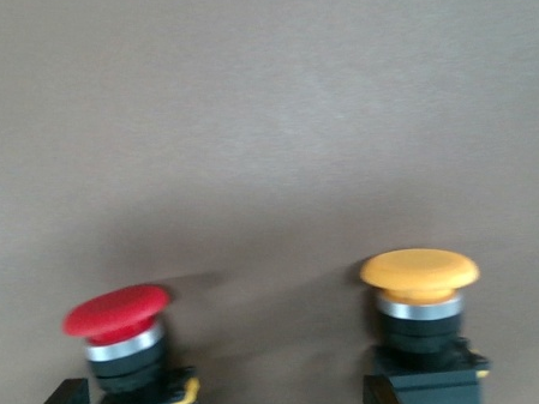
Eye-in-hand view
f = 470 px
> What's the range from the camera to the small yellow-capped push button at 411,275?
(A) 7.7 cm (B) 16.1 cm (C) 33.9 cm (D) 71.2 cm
(B) 16.1 cm
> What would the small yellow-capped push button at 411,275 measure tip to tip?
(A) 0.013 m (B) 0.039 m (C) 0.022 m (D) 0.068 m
(B) 0.039 m
